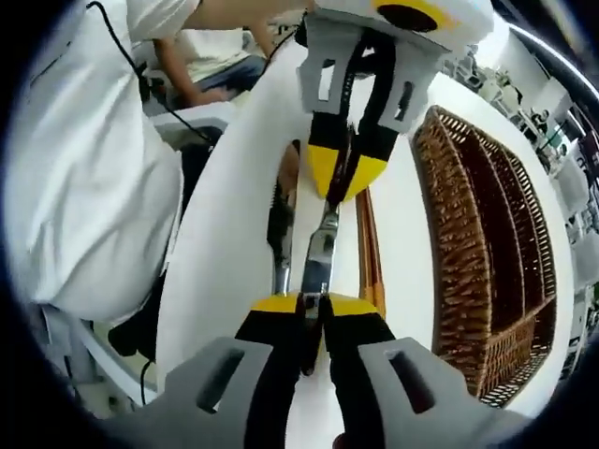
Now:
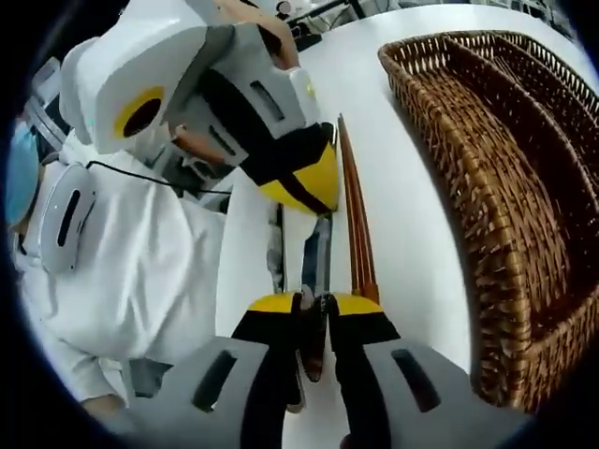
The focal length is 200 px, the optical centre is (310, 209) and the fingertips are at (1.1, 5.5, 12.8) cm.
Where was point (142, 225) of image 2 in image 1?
[94, 120]
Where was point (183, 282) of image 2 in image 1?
[116, 217]
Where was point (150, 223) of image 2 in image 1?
[104, 121]
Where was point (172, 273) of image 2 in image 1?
[102, 201]
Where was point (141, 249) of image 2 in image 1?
[81, 153]
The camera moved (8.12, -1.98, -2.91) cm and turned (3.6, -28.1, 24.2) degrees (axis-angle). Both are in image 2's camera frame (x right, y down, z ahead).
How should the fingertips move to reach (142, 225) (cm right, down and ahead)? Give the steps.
Match in image 1: (94, 120)
Lens distortion: too large to triangulate
Depth ≈ 20.5 cm
Right of the camera ≈ -23.6 cm
Down from the camera ≈ 2.3 cm
From the fingertips = (right, down, depth) − fingertips = (-23.6, 2.3, 20.5) − (1.1, 5.5, 12.8) = (-24.7, -3.2, 7.7) cm
Between the fingers? no
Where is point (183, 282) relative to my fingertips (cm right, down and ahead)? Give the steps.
Match in image 1: (116, 217)
Lens distortion: too large to triangulate
Depth ≈ 21.8 cm
Right of the camera ≈ -17.3 cm
Down from the camera ≈ 10.0 cm
From the fingertips = (right, down, depth) − fingertips = (-17.3, 10.0, 21.8) − (1.1, 5.5, 12.8) = (-18.4, 4.5, 9.0) cm
Between the fingers? no
